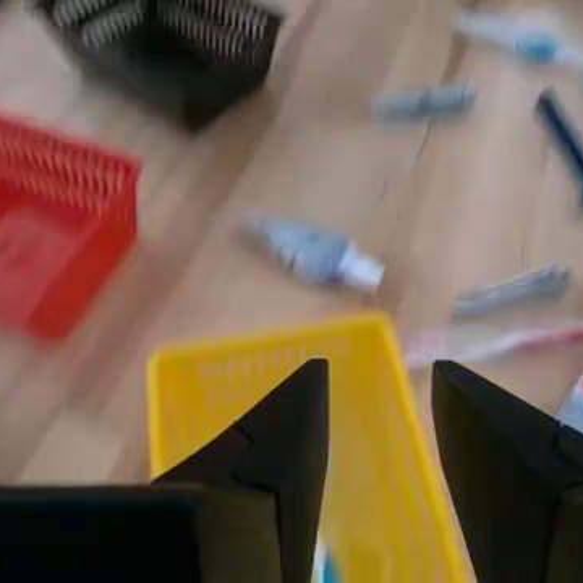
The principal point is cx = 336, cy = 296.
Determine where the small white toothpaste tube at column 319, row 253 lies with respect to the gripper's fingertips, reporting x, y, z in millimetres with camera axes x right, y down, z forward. [-20, -45, 205]
